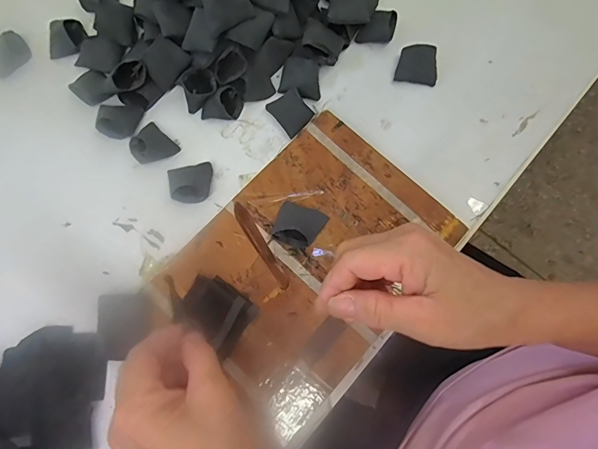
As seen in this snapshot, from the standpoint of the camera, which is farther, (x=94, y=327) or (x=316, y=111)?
(x=316, y=111)

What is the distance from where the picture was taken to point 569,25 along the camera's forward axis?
0.434 metres

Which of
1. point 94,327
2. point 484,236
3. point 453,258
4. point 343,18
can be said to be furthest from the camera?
point 484,236

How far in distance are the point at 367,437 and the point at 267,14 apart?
0.451 m

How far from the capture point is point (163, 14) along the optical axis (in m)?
0.374

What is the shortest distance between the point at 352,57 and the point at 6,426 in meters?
0.442

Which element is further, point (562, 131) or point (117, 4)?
point (562, 131)

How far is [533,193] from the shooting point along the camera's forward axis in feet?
3.856

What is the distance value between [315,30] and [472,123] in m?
0.181

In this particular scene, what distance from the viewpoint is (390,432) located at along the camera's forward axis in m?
0.455

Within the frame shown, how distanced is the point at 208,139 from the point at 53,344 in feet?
0.741

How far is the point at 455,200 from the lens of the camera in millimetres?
389

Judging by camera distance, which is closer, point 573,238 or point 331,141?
point 331,141

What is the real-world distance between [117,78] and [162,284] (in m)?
0.193

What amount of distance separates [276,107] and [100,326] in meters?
0.256

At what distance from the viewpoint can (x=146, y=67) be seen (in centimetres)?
38.4

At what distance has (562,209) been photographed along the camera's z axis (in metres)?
1.165

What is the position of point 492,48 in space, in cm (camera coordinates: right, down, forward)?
(20.3, -18.5, 42.3)

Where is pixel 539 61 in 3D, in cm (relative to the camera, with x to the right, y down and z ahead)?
(25.4, -17.2, 42.5)

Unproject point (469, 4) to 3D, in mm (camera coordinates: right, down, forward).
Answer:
(185, -238, 438)

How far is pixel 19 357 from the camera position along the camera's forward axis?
0.324 m

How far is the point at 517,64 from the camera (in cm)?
42.0

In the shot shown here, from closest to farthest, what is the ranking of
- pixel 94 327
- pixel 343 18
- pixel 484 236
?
pixel 94 327, pixel 343 18, pixel 484 236
